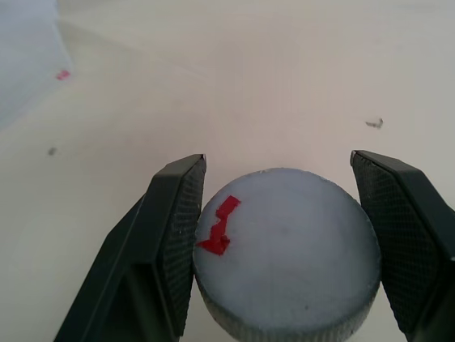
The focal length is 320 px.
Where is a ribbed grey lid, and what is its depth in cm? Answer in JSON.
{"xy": [294, 276], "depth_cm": 6.9}
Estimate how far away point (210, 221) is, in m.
0.081
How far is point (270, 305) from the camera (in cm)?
6.5
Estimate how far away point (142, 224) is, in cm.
6.4
